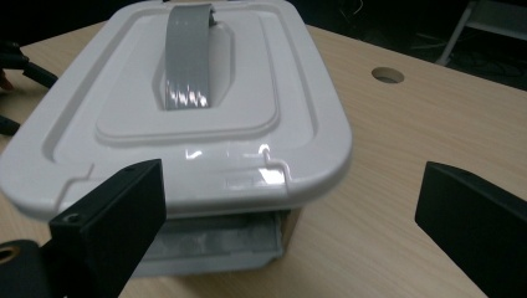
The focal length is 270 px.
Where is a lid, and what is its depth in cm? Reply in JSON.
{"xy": [252, 150], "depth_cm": 14.1}
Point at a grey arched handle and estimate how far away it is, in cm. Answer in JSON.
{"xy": [190, 20], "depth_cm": 18.1}
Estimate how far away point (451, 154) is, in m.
0.30
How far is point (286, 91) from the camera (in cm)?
17.6
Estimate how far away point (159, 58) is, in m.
0.20
